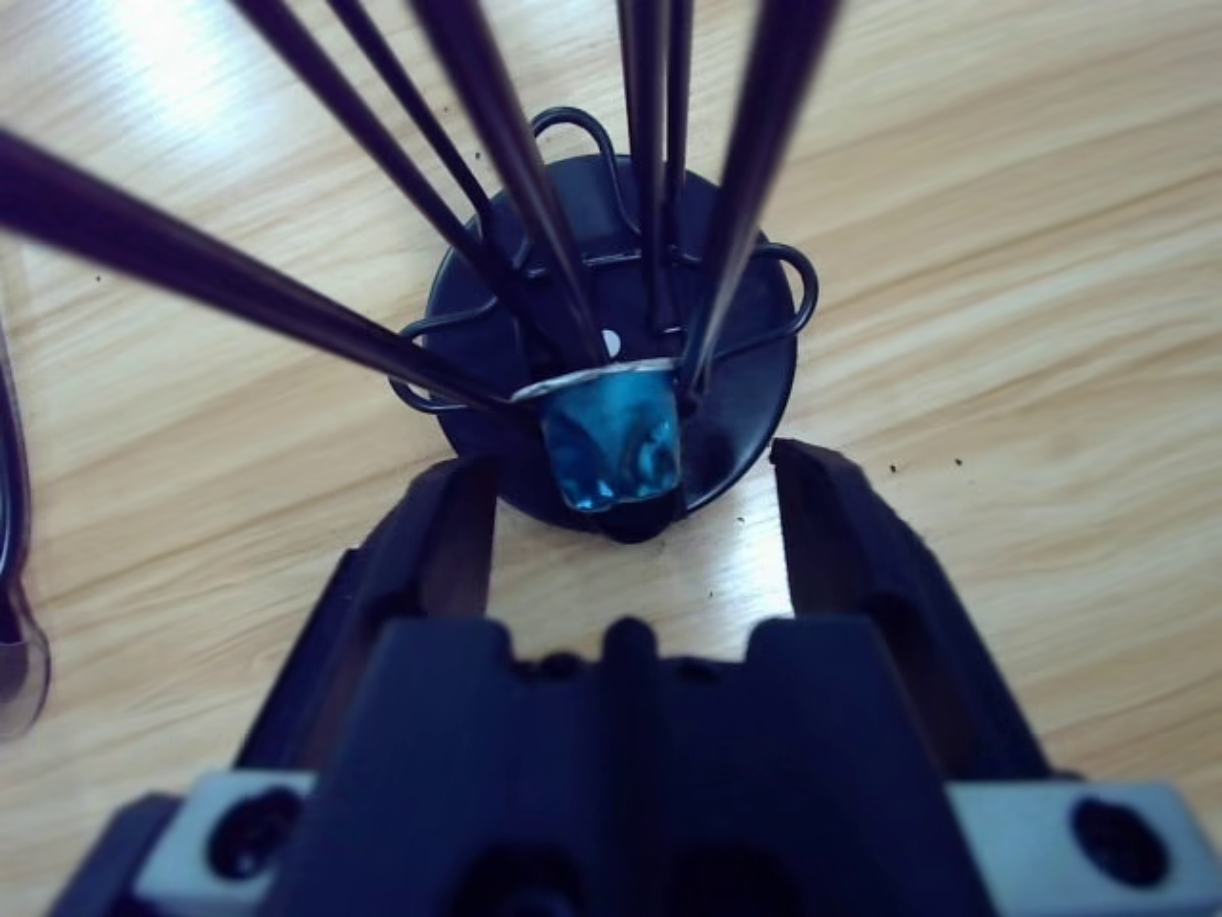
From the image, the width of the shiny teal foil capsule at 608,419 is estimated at 0.030 m.
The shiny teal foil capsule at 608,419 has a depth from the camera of 0.126 m.
